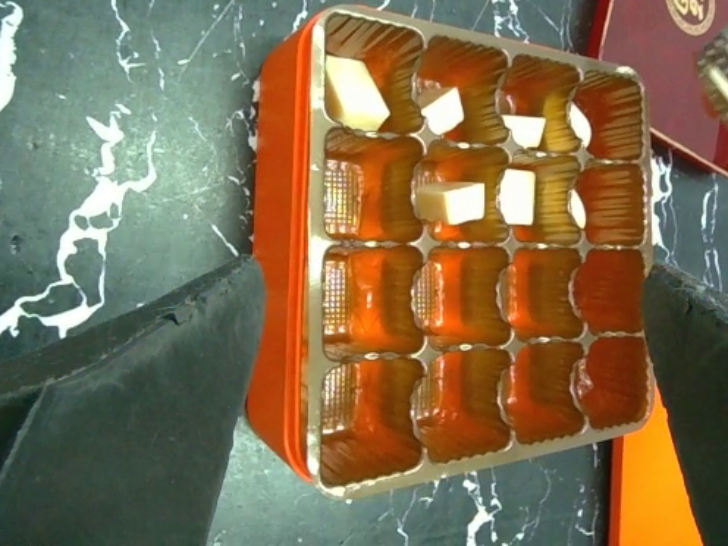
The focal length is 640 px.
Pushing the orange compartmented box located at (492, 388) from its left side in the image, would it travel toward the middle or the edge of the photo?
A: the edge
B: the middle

A: the edge

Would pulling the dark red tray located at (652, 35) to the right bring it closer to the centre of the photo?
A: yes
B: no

B: no

